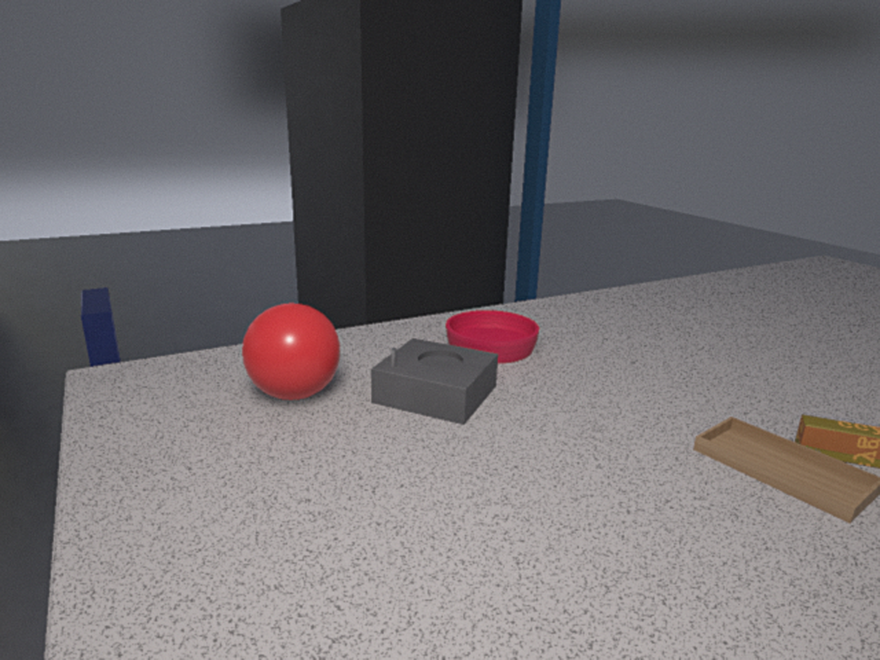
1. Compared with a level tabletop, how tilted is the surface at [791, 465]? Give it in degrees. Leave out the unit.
0
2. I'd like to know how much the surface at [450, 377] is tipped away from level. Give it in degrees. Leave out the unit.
1
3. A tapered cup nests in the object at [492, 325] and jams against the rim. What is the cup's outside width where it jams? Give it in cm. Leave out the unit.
7.8
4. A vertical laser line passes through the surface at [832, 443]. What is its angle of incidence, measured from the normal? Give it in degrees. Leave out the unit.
90
